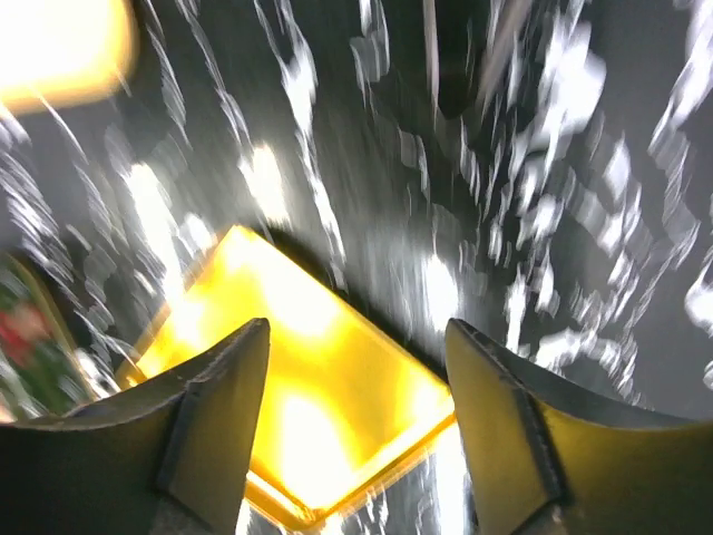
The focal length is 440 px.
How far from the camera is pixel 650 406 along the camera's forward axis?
25.2cm

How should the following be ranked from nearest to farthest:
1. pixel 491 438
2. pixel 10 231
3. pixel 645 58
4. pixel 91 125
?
pixel 491 438 < pixel 645 58 < pixel 91 125 < pixel 10 231

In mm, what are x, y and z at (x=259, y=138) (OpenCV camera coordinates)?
(-54, -71, 231)

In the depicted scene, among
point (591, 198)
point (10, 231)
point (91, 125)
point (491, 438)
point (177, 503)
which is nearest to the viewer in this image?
point (177, 503)

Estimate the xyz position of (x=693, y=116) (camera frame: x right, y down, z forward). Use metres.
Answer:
(0.150, -0.070, 0.195)

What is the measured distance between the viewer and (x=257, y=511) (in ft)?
1.073

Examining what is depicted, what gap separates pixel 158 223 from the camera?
26.0cm

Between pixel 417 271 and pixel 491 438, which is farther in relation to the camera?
pixel 417 271

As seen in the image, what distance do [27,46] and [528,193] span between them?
0.896 ft

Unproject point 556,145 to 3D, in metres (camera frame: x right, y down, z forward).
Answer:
(0.094, -0.061, 0.209)

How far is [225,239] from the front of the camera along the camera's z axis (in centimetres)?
25.6

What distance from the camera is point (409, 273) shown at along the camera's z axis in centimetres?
24.6

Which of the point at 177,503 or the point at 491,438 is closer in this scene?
the point at 177,503

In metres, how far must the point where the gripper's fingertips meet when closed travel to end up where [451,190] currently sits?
0.109

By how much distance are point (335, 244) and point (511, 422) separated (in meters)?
0.173

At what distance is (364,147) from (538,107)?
85 millimetres

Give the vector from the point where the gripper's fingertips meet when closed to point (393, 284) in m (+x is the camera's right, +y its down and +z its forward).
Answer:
(0.021, -0.012, 0.101)

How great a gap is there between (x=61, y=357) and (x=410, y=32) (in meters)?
0.298

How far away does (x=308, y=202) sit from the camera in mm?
240

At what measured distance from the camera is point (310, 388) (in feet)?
0.941

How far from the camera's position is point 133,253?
0.271 metres

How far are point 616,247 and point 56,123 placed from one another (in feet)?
1.033

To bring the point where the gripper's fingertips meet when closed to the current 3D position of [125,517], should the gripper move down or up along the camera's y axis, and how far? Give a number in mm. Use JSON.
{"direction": "down", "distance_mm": 17}

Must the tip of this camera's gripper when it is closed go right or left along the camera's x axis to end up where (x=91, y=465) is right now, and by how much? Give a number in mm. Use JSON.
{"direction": "left", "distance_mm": 32}

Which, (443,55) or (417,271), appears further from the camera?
(417,271)

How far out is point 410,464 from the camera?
0.968 feet

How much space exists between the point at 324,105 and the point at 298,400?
0.187 meters
